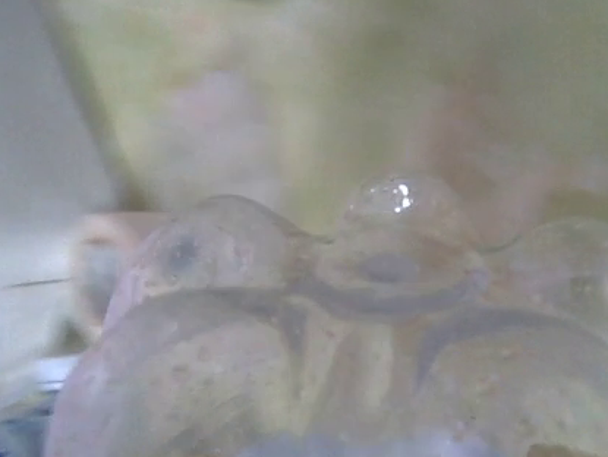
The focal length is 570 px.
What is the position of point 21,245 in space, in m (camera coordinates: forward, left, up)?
(0.288, 0.135, -0.008)

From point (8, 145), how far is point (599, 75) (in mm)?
269

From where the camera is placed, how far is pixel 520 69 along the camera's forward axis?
174mm

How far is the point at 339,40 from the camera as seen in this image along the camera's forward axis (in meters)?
0.22

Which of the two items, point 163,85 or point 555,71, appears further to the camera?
point 163,85

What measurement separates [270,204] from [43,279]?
0.446 feet

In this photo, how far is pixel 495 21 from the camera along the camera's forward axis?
17.9cm

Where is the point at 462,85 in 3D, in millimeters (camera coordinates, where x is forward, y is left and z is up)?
(188, -53, 48)

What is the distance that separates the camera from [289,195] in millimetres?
242

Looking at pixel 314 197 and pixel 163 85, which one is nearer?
pixel 314 197

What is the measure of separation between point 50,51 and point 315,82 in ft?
0.65

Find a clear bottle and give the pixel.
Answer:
[374, 405]

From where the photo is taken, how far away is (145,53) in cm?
31.5

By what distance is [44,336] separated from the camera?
1.074ft

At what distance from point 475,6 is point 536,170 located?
5.8 centimetres

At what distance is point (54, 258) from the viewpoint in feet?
0.99

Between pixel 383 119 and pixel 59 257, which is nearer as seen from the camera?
pixel 383 119

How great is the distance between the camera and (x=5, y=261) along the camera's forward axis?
284 mm
